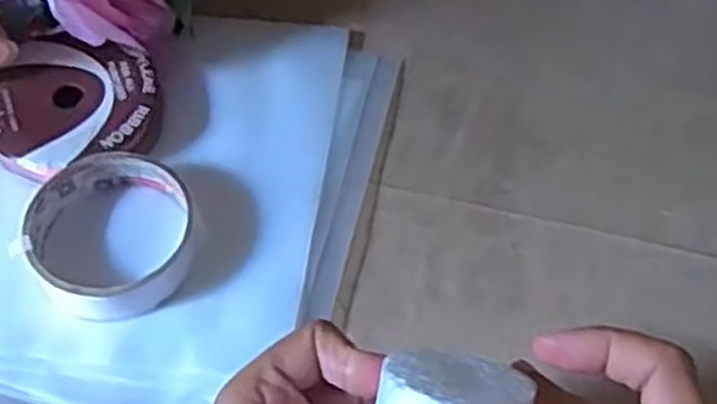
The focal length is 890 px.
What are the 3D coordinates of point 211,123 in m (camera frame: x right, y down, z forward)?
(-0.082, -0.044, 0.501)

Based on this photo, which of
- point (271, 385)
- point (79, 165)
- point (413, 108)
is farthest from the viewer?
point (413, 108)

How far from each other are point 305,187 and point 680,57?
9.68 inches

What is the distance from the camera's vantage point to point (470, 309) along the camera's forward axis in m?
0.442

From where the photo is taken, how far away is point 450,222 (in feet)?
1.541

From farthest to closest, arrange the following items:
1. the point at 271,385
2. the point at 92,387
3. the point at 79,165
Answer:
1. the point at 79,165
2. the point at 92,387
3. the point at 271,385

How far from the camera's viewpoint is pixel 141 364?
0.421m

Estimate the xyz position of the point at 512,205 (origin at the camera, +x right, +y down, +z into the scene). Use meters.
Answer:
(0.082, 0.002, 0.477)

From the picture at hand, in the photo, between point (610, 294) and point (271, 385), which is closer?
point (271, 385)

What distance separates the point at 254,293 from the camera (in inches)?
17.40

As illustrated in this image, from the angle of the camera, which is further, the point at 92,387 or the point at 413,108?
the point at 413,108

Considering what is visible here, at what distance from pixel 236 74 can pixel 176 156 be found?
0.068 meters

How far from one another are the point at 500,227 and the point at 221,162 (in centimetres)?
15.4

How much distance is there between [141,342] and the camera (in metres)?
0.426

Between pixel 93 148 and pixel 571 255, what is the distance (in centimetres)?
25.3

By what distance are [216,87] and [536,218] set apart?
0.641 feet

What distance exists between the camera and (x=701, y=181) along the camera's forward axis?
1.605ft

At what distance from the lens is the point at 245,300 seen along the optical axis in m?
0.440

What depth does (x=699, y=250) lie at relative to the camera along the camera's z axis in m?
0.462

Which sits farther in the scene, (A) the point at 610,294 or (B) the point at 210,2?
(B) the point at 210,2

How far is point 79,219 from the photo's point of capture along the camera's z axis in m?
0.469

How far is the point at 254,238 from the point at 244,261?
0.014 metres

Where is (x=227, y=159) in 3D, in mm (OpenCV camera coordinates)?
(-71, -23, 487)
